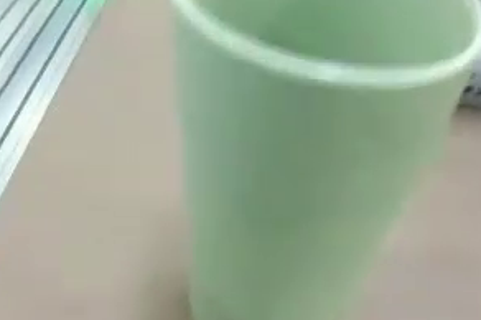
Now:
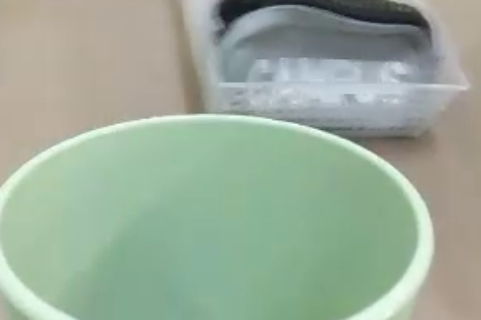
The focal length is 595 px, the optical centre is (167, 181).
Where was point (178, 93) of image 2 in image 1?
hidden
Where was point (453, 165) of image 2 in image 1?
out of view
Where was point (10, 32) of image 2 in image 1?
out of view
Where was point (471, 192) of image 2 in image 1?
out of view
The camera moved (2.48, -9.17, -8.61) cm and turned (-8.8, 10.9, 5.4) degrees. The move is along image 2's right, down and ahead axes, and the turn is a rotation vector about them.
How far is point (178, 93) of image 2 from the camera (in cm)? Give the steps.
In image 1: hidden, so can't triangulate
Depth by eye ≈ 49.1 cm
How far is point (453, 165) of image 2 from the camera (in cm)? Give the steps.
In image 1: out of view, so can't triangulate
Depth by eye ≈ 47.7 cm
